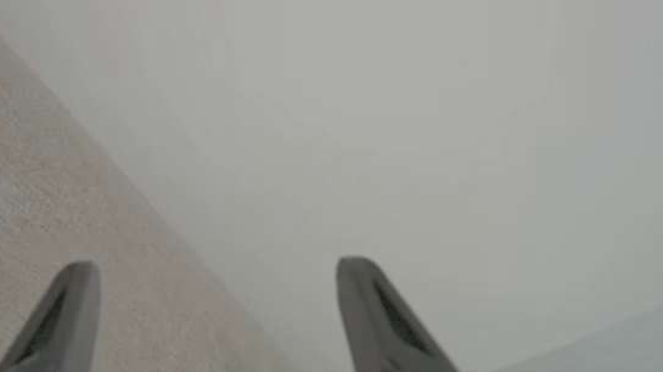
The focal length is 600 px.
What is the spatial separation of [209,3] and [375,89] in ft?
0.553

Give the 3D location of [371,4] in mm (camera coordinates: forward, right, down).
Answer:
(503, 31, -149)

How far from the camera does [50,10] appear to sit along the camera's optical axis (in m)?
0.449

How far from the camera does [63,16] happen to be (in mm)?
454

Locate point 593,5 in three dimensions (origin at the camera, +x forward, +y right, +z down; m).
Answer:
(0.549, 0.219, -0.153)

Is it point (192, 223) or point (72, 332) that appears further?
point (192, 223)

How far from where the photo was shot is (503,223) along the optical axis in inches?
26.70

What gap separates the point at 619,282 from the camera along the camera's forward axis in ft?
2.502

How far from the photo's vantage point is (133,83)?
498 mm

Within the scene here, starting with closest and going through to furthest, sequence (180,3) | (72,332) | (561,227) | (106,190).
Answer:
(72,332) < (106,190) < (180,3) < (561,227)

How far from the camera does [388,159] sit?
1.976ft

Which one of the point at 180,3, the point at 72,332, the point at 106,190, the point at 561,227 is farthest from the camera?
the point at 561,227

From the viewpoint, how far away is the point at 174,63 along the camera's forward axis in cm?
49.6

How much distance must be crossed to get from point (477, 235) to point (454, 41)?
0.763ft

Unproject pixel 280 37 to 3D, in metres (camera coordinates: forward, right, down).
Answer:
(0.502, -0.043, -0.125)

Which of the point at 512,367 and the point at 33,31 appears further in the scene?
the point at 512,367

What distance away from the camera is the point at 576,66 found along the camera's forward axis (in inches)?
22.91

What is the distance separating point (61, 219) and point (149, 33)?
9.40 inches

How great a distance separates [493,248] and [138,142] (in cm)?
40.6

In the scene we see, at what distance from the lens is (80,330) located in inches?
3.36

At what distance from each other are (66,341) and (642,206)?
714mm

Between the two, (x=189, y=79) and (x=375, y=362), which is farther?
(x=189, y=79)

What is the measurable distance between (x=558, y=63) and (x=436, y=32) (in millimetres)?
124
